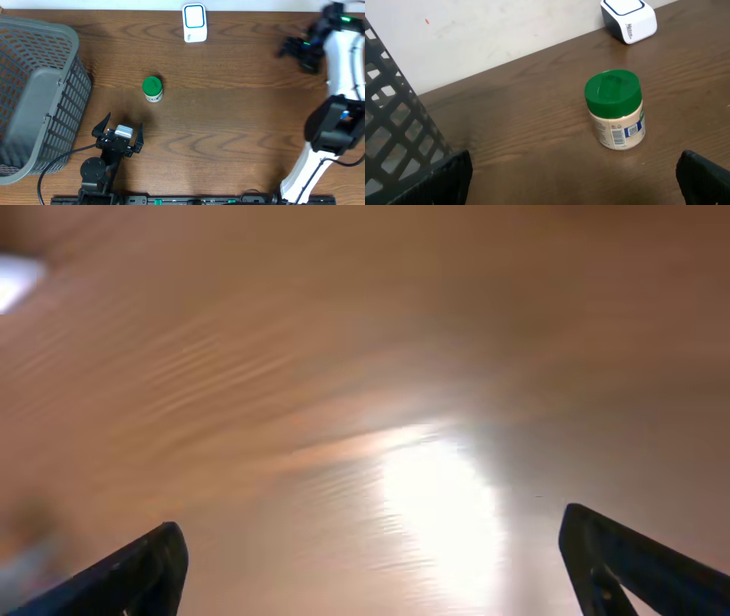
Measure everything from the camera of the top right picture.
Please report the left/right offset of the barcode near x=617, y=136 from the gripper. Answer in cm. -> It's 5.4 centimeters to the right.
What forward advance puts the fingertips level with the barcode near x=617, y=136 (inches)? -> Close to 5.4 inches.
